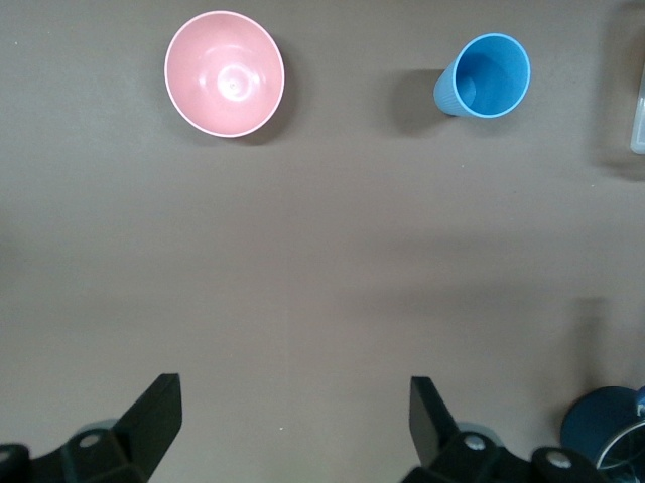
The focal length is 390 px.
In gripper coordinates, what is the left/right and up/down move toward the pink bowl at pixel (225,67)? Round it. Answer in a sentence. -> The in-plane displacement from the gripper axis to the pink bowl at pixel (225,67) amounts to 11 centimeters to the left and 24 centimeters up.
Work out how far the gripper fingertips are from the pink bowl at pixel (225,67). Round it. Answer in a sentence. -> The gap from the gripper tips to the pink bowl at pixel (225,67) is around 42 centimeters.
